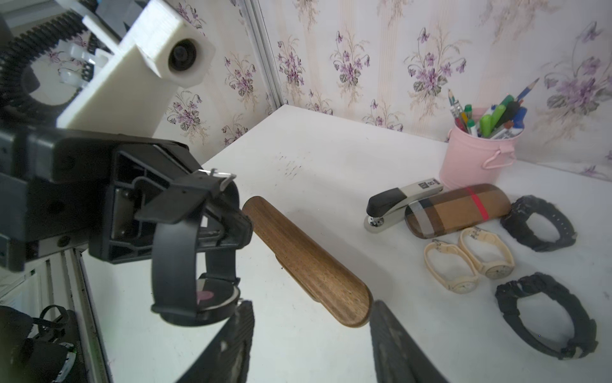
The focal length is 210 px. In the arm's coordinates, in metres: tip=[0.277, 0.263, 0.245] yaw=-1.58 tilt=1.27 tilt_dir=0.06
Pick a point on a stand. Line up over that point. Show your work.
Stand: at (307, 262)
Spot straight below the gripper: below the image
Offset right in the image ≈ -0.035 m
Offset up in the image ≈ 0.107 m
Image right, in the arm's axes = (cos(yaw), sin(yaw)) = (cos(-1.58), sin(-1.58)) = (-0.009, -1.000)
Image up, in the arm's axes = (-sin(yaw), cos(yaw)) = (1.000, -0.009)
Move = offset right * image right + offset up * image up = -0.035 * (-0.009, -1.000) + 0.107 * (1.000, -0.009) = (0.107, 0.034) m
Goal = tip + move = (0.277, 0.263) + (0.107, 0.034) = (0.384, 0.297) m
Length of the move = sqrt(0.107^2 + 0.034^2) = 0.112 m
Lined up to begin with (within 0.02 m)? 0.112 >= 0.02, so no
